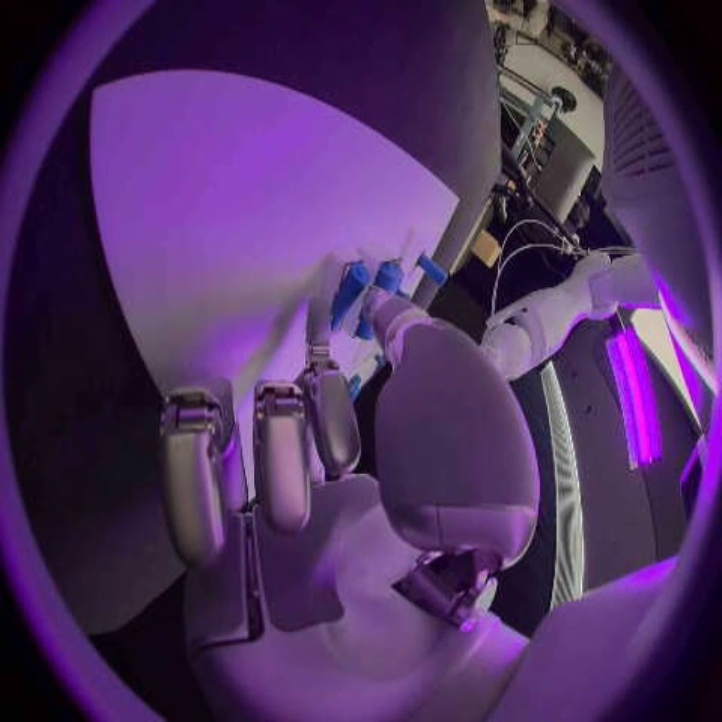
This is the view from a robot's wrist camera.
Tell me the distance from the viewpoint to pixel (280, 310). Give it in centimeters. Leave out the unit.

11.4

Pixel (385, 241) closer than 30 cm to the lens? Return a boolean.

True

In this image, which is closer: pixel (217, 345) or pixel (217, 163)?

pixel (217, 163)

Pixel (307, 166) or pixel (363, 184): which one is farther away from the camera?

pixel (363, 184)

Next, the distance between pixel (372, 233) and pixel (385, 241). Give it in centimeters. Leave out the unit.

2.5

What's the camera depth reading for pixel (372, 233)? Give it in centimeters. Leave out the unit.

14.1

distance from pixel (217, 345) to pixel (217, 163)? Give it in centimeters. Leave out the unit.

6.7

